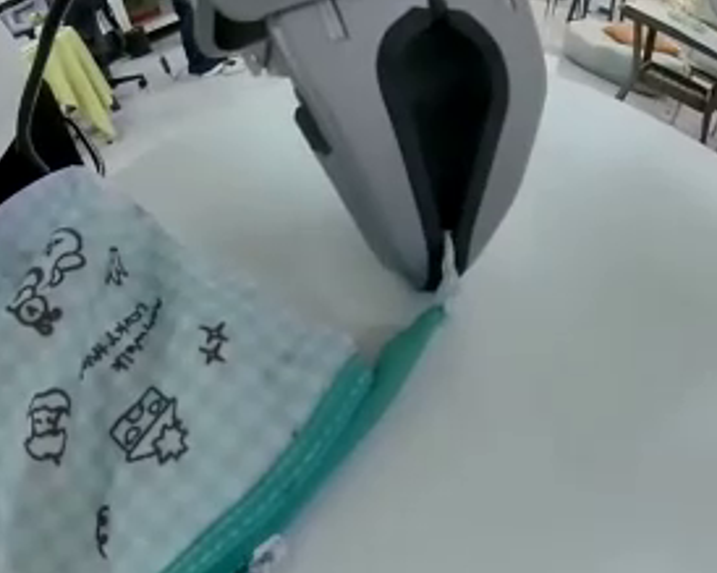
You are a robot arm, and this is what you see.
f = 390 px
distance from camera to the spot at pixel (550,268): 6.8 inches
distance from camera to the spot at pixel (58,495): 3.2 inches
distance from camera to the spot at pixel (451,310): 6.1 inches
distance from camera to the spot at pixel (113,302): 5.2 inches
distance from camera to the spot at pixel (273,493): 3.6 inches
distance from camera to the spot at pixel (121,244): 5.8 inches
